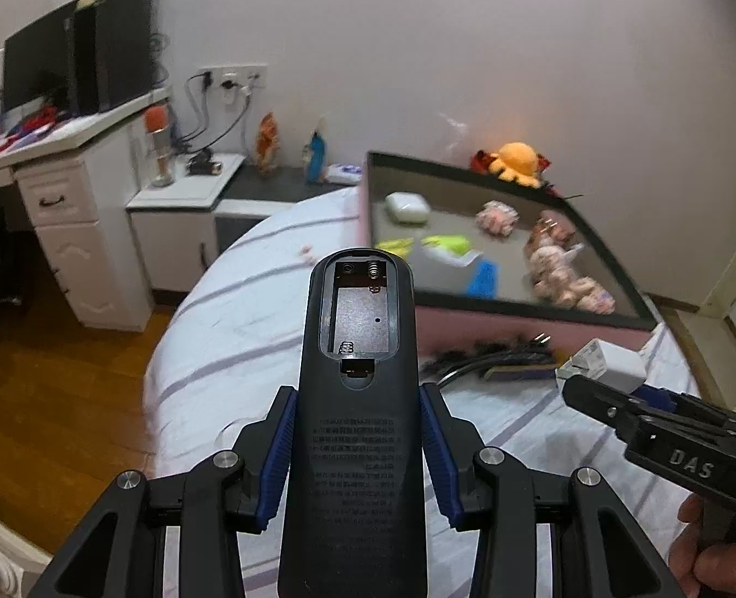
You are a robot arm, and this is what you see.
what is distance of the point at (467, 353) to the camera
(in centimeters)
It's 22.4 cm away.
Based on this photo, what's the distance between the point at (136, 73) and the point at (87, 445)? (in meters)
Looks like 1.164 m.
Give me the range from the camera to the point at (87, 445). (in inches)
Approximately 26.5 in.
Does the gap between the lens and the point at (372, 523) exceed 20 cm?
no
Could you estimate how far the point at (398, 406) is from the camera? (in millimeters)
102 mm.
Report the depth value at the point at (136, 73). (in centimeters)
It's 68.8 cm away.
